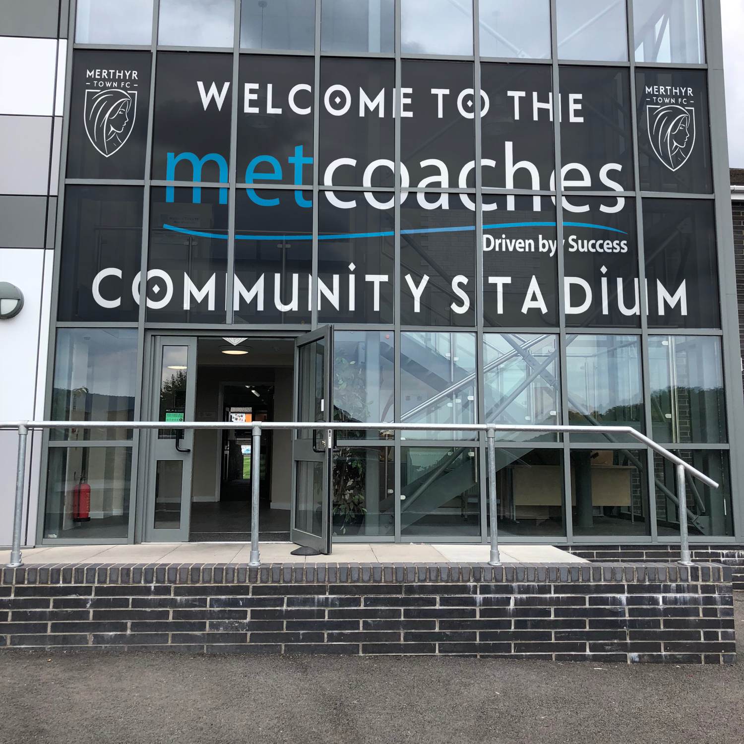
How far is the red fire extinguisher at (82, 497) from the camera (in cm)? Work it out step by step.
Opposite edges: (82, 477), (81, 522)
Physical size ≈ 37.9 cm
Size in pixels = √((82 - 81)² + (522 - 477)²) = 45 px
Focal length ≈ 700 px
Depth = focal length × physical size / size in pixels = 700 × 37.9 / 45 = 589.6 cm
